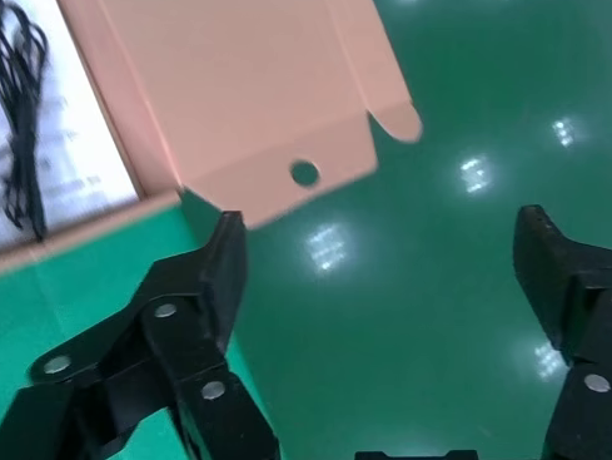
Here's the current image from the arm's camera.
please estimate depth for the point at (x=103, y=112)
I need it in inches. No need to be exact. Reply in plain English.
Seen from the camera, the point at (x=103, y=112) lies at a depth of 16 inches.

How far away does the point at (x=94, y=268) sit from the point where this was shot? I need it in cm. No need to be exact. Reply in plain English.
Looking through the camera, the point at (x=94, y=268) is about 38 centimetres away.

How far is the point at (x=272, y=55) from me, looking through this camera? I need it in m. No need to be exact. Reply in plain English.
The camera is separated from the point at (x=272, y=55) by 0.42 metres.

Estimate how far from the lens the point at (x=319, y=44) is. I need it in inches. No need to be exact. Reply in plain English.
From the lens, the point at (x=319, y=44) is about 18 inches away.

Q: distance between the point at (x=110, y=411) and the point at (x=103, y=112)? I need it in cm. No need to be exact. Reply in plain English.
The vector from the point at (x=110, y=411) to the point at (x=103, y=112) has a length of 33 centimetres.

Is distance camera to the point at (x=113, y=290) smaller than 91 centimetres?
yes

